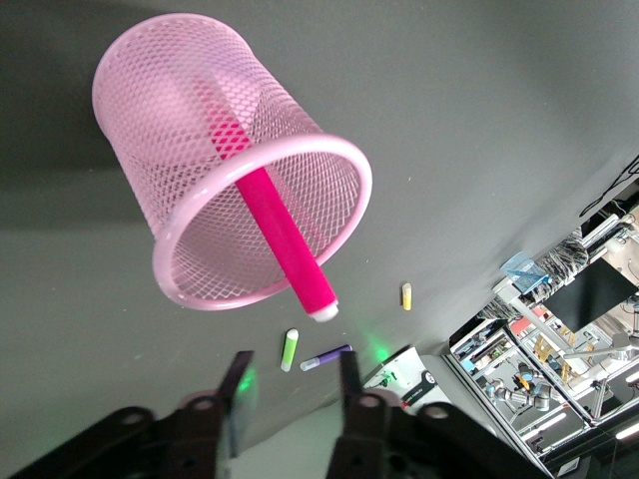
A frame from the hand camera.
> Tell me how far into the scene the marker seen at x=286, y=239 sits, measured from the camera. Report lengths in millimetres.
135mm
> Could you estimate how far the cup seen at x=190, y=119 is from the camera? Report lengths in millimetres.
135mm
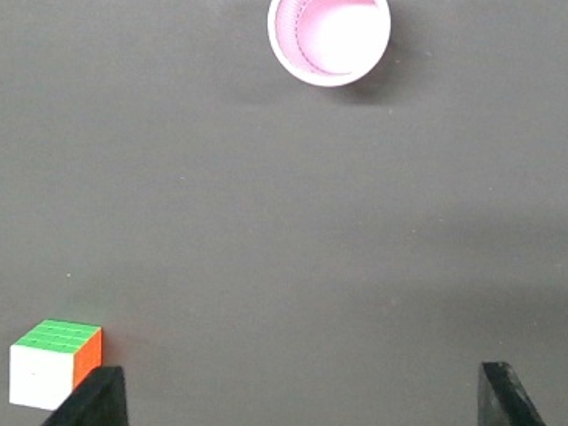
> Tell me how far into the scene the point at x=73, y=206 sits, measured from the camera. Report lengths in millimetres.
605mm
> Could you estimate how far the pink cup seen at x=329, y=24 is from the camera? Report lengths in millimetres.
509mm
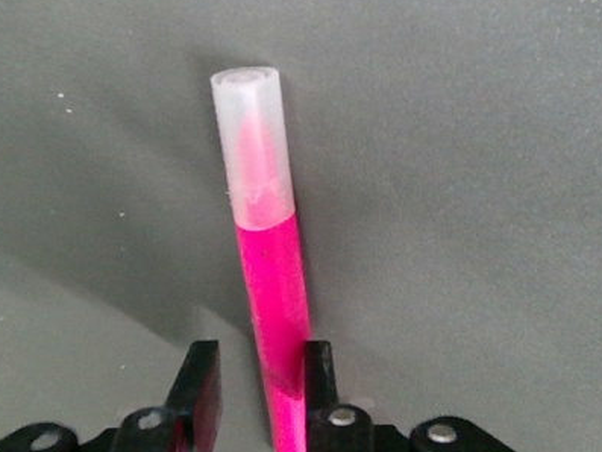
> Tell me how far into the scene the point at x=575, y=378 sits, measured from the camera. Report lengths in millimetres.
162mm
> Could you estimate how far the point at x=84, y=246 is from the camera? Report lengths in millimetres.
164mm
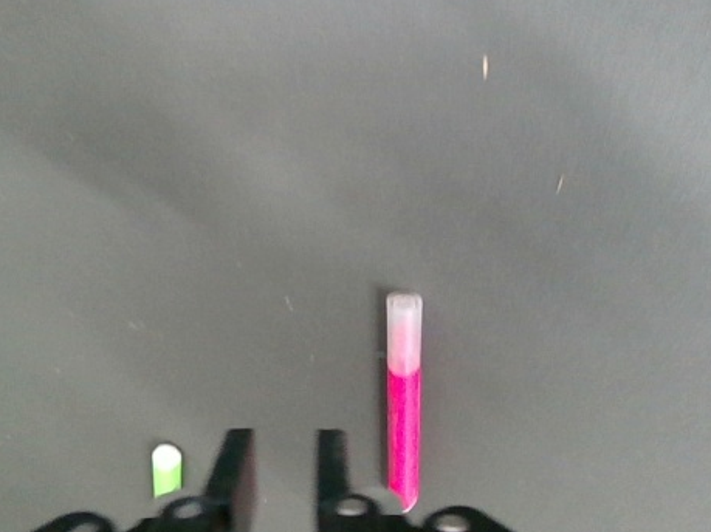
> Tell me how far into the scene the pink marker seen at x=403, y=405 sits, measured from the camera. Report lengths in millimetres.
289mm
> Could you estimate how far the point at x=290, y=37 is from the camera? Report lengths in millimetres.
215mm
